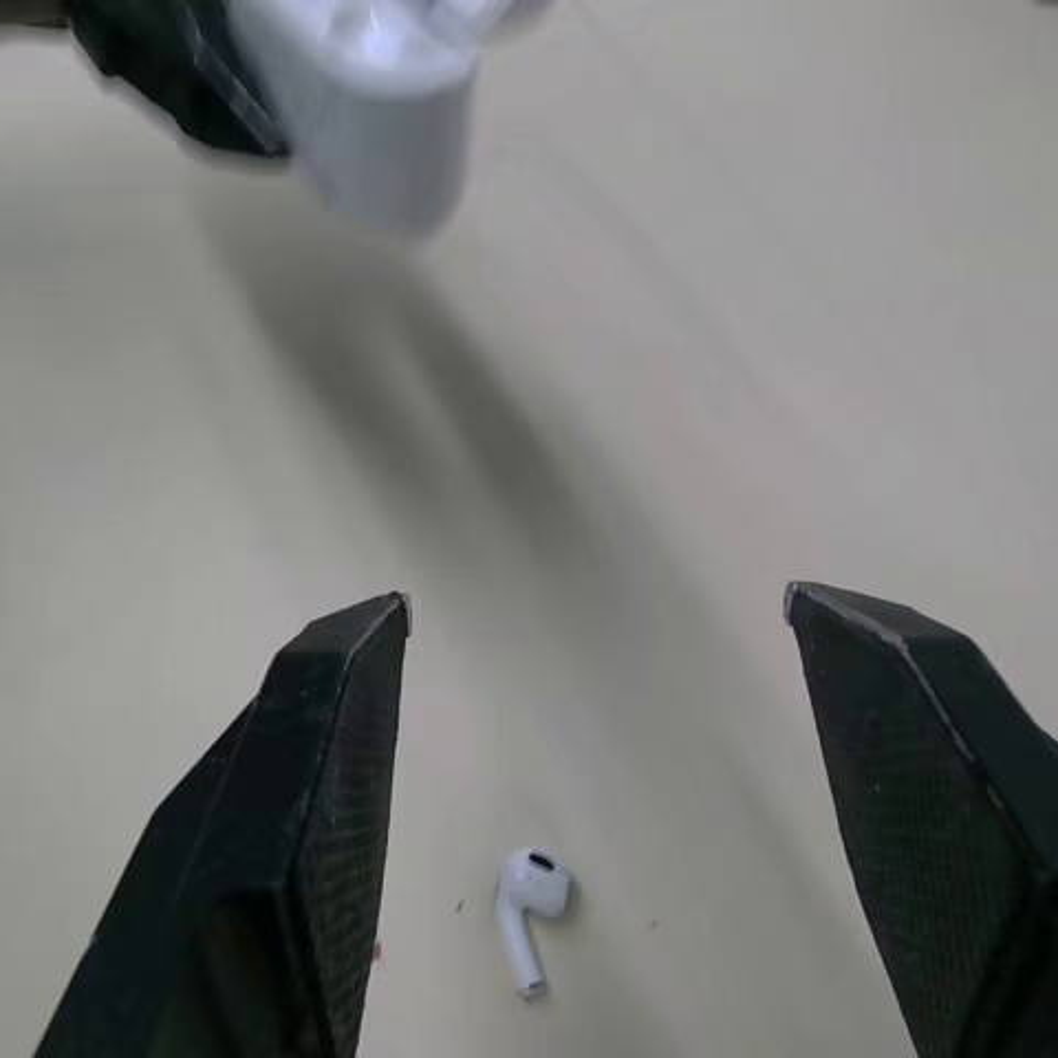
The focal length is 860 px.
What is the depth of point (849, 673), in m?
0.086
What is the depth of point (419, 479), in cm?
26.0
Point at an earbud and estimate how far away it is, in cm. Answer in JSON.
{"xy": [530, 893], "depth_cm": 18.6}
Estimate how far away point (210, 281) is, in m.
0.297
